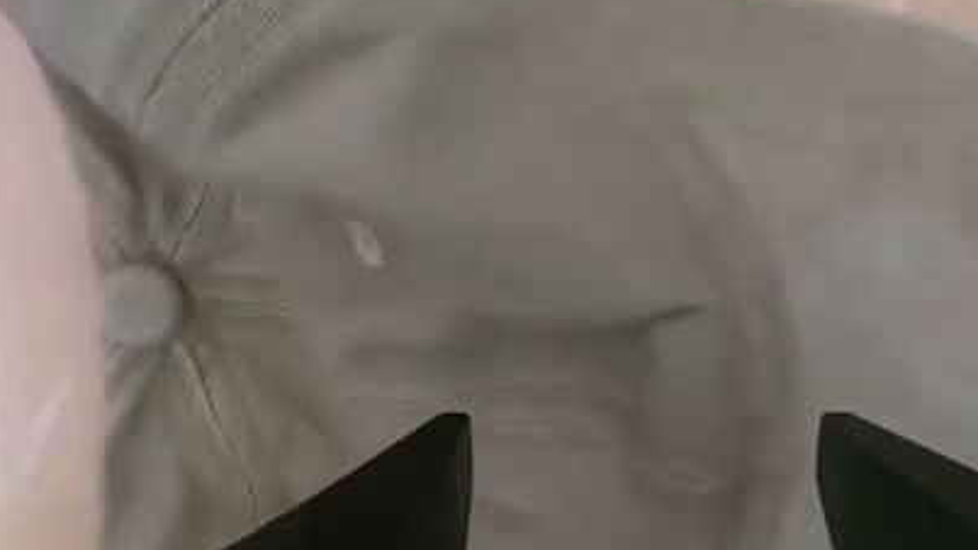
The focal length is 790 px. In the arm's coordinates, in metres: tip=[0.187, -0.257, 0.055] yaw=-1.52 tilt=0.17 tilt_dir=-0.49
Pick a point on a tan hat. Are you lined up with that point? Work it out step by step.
Tan hat: pixel (645, 215)
Where the gripper would land: (600, 345)
Error right in the image ≈ 0.009 m
Error up in the image ≈ 0.028 m
Image right, in the arm's axes = (cos(yaw), sin(yaw)) = (cos(-1.52), sin(-1.52)) = (0.051, -0.999)
Image up, in the arm's axes = (-sin(yaw), cos(yaw)) = (0.999, 0.051)
Move = error right * image right + error up * image up = 0.009 * (0.051, -0.999) + 0.028 * (0.999, 0.051) = (0.028, -0.008) m
Goal = tip + move = (0.187, -0.257) + (0.028, -0.008) = (0.215, -0.265) m
Length of the move = sqrt(0.028^2 + (-0.008)^2) = 0.029 m
Lined up (within 0.02 m)? 0.029 >= 0.02, so no
